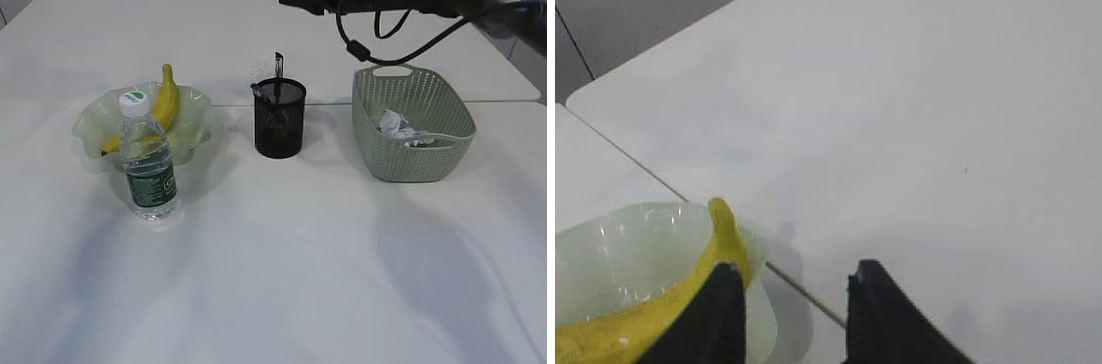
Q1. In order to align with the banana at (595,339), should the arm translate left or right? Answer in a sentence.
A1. With respect to the fingers, the banana at (595,339) is located on the left.

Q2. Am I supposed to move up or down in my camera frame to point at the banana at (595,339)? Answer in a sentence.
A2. As shown by the wrist cam, the gripper reaches the banana at (595,339) in aim by moving down.

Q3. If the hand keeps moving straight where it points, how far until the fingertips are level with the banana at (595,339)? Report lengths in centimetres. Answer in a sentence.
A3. The approach depth from the fingertips to the banana at (595,339) is about 20.5 cm.

